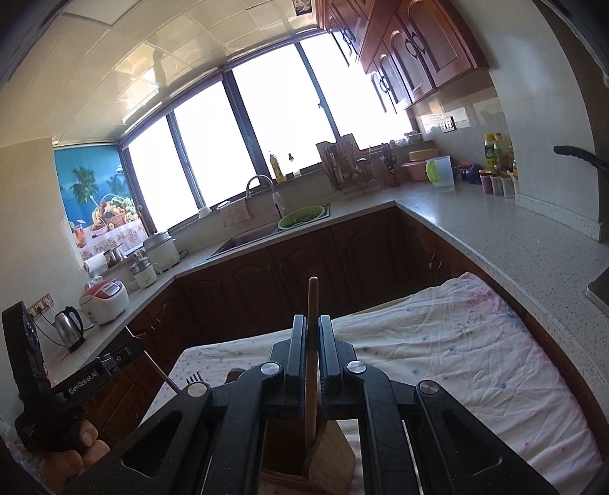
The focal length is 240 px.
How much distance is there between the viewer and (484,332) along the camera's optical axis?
290 mm

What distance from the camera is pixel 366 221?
1172mm

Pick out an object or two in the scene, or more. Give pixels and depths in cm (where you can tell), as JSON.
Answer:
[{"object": "wooden holder", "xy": [331, 458], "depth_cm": 14.1}, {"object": "flowery cloth", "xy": [458, 362], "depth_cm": 26.8}, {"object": "wooden stick", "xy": [312, 327]}, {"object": "fork", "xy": [198, 377]}]

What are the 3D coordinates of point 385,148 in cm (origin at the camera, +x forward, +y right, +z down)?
(136.8, 51.6, -64.1)

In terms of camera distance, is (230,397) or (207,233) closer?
(230,397)

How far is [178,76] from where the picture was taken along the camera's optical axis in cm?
146.3

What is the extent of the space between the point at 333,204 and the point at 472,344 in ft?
4.351

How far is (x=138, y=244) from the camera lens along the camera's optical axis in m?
1.877

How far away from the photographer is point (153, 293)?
3.885 ft

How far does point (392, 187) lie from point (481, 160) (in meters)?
0.625

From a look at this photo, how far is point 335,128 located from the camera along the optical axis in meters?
1.691

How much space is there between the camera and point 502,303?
320mm

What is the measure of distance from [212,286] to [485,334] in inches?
55.52

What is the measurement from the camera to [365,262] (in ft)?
4.077

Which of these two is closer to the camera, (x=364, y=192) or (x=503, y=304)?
(x=503, y=304)

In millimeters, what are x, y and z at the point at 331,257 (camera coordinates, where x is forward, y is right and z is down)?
(1256, 143, 55)

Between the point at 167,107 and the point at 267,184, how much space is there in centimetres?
133.5
